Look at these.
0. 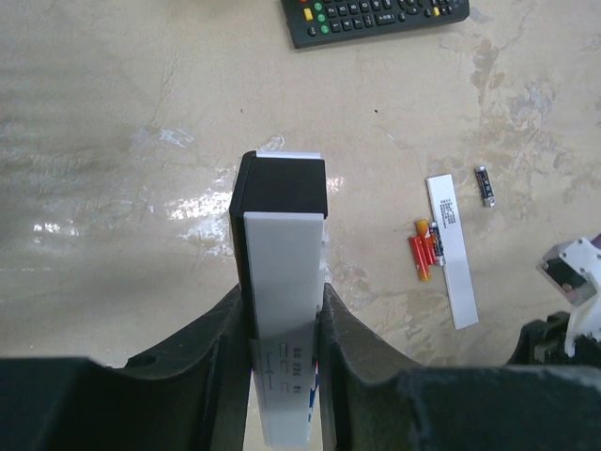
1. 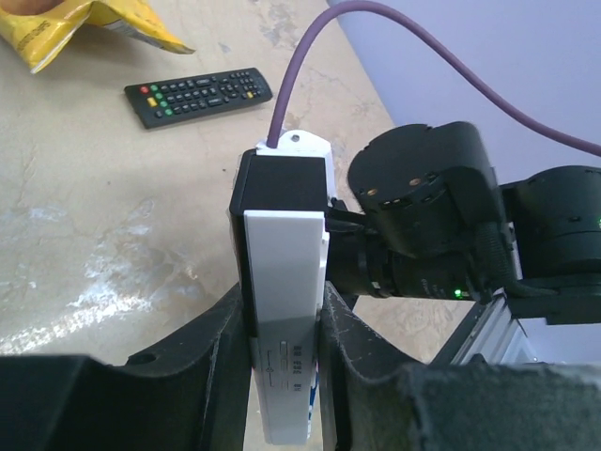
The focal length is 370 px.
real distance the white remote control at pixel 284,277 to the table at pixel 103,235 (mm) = 274
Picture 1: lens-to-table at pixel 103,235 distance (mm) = 311
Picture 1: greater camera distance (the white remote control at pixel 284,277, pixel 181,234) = pixel 181,234
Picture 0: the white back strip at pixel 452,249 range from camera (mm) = 357
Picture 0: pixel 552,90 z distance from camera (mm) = 419
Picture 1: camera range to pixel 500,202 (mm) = 200
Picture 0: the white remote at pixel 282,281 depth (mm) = 96
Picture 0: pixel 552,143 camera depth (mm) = 415
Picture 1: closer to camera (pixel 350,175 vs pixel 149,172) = pixel 350,175
